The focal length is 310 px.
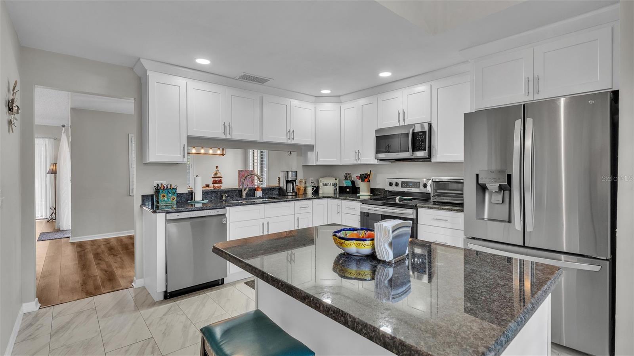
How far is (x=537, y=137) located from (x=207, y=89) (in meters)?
3.18

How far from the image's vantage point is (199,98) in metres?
3.45

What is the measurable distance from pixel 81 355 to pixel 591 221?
140 inches

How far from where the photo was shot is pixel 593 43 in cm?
217

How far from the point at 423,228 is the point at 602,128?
166cm

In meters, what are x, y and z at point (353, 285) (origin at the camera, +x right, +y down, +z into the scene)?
(0.12, 0.35, 1.01)

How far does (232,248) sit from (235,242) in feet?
0.41

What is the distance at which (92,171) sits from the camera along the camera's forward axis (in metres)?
5.57

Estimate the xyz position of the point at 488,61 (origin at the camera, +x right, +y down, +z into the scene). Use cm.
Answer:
(149, -101, 269)

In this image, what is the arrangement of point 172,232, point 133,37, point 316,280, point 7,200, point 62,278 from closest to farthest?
point 316,280, point 7,200, point 133,37, point 172,232, point 62,278

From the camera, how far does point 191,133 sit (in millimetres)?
3416

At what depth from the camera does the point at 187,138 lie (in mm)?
3541

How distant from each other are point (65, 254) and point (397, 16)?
5.43 metres

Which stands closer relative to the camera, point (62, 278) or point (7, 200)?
point (7, 200)

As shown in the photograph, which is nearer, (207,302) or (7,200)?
(7,200)

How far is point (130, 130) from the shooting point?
5934 mm

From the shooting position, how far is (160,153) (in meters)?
3.21

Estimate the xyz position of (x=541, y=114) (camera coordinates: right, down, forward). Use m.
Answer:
(1.62, -0.46, 2.23)

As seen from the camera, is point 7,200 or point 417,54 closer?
point 7,200

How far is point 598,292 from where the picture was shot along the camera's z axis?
6.70 feet

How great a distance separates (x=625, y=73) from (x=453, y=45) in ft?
5.10

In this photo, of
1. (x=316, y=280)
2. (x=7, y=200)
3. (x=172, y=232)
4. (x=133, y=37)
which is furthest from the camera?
(x=172, y=232)

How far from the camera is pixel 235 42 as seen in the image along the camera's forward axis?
264 cm
